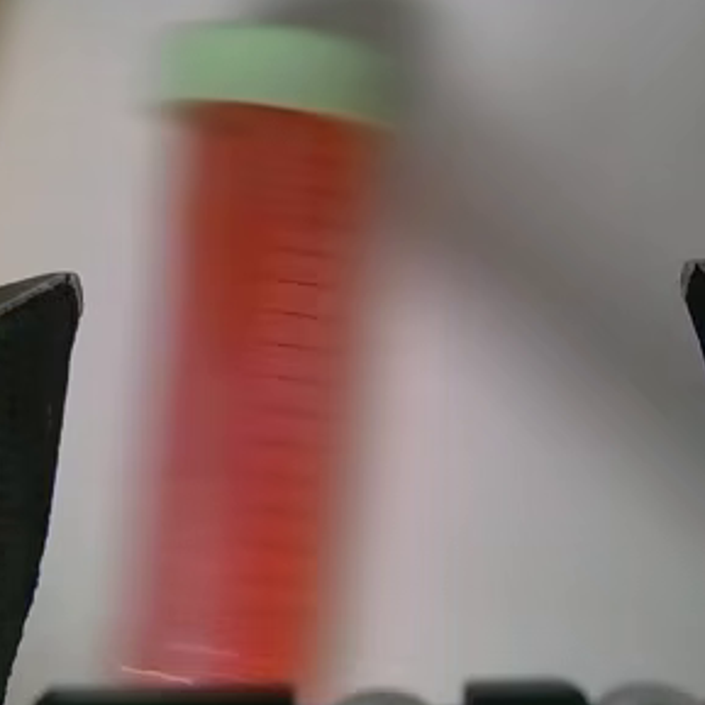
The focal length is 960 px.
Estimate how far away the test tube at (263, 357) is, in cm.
14.4
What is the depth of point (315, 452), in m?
0.139
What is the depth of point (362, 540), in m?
0.153
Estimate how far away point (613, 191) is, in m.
0.147
